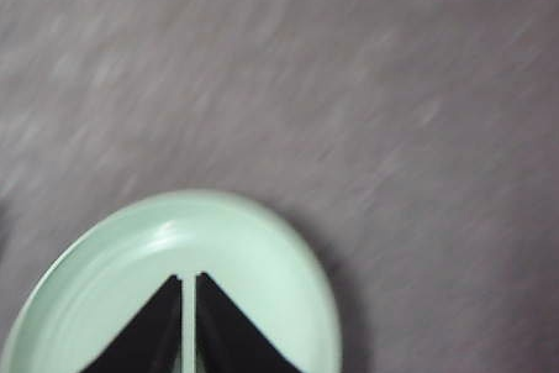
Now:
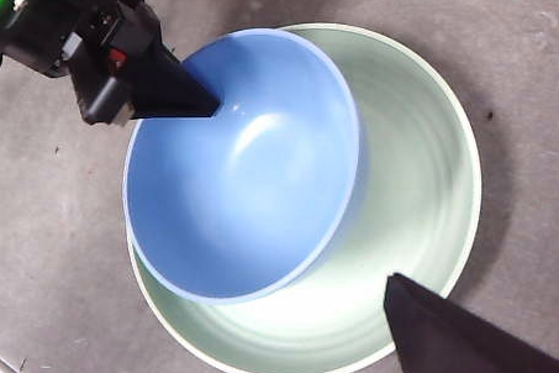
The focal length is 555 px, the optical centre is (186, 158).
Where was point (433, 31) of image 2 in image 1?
[281, 197]
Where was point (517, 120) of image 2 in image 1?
[359, 267]
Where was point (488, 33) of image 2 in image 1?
[324, 196]
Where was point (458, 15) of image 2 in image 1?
[299, 183]
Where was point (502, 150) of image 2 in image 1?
[351, 295]
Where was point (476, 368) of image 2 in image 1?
on the gripper
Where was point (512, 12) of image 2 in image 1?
[341, 178]
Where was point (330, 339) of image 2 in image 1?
out of view
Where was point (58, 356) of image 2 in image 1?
out of view
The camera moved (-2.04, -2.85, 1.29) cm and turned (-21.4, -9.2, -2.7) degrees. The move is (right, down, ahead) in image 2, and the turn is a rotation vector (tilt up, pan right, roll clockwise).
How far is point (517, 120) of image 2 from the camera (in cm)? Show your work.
In image 1: (359, 267)
Lens distortion: small
With the camera's turn undone = (359, 267) rotated by (21.4, 9.2, 2.7) degrees = (462, 68)
Disparity in x = 462 - 517 = -55 px
Pixels from centre = 462 - 186 = 276 px
Depth = (focal length × move right - pixels from centre × move ahead) / disparity = (555 × (-2.04) - 276 × 1.29) / (-55) = (-1132.2 - 356.04) / (-55) = -1488.24 / (-55) = 27.1 cm
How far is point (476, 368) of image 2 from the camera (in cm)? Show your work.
In image 1: it moves with the camera, so can't triangulate
Estimated depth ≈ 8.9 cm
